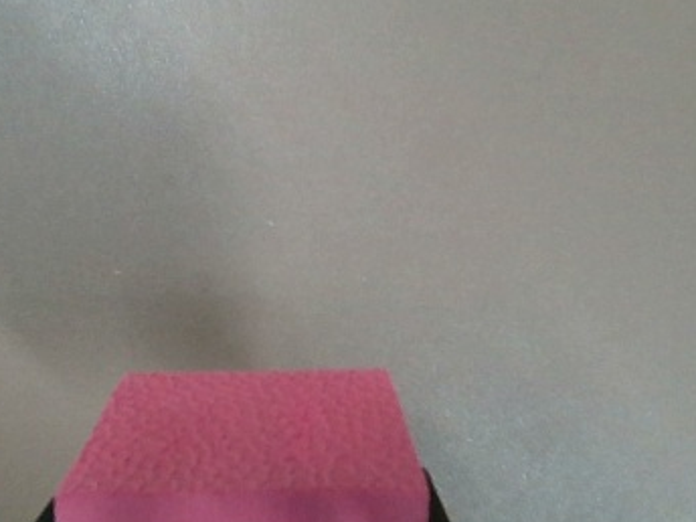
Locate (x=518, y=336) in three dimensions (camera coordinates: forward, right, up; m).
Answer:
(0.276, 0.059, -0.026)

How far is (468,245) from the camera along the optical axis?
10.62 inches

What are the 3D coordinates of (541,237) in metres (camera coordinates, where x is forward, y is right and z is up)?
(0.273, 0.066, 0.008)

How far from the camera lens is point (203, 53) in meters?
0.252

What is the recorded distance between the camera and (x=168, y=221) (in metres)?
0.257

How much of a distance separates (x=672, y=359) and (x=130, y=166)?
0.199 metres

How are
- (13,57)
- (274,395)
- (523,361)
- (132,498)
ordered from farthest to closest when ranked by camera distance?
(523,361) > (13,57) > (274,395) > (132,498)

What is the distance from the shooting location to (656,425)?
0.286 m

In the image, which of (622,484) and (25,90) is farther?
(622,484)

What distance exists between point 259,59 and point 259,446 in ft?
0.498

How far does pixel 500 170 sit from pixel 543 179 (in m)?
0.015

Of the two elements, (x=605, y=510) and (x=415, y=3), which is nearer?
(x=415, y=3)

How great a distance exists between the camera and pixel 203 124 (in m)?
0.254

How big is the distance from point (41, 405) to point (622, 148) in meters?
0.215

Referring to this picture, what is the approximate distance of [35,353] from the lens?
25.6 centimetres

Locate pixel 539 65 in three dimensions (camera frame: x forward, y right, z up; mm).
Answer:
(266, 64, 66)

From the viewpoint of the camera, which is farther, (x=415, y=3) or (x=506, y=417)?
(x=506, y=417)

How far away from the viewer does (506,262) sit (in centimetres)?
27.2

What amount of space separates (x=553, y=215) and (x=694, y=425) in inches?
3.65

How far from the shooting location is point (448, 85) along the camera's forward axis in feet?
0.862

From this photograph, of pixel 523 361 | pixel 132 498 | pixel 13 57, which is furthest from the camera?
pixel 523 361

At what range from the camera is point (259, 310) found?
26.4 centimetres
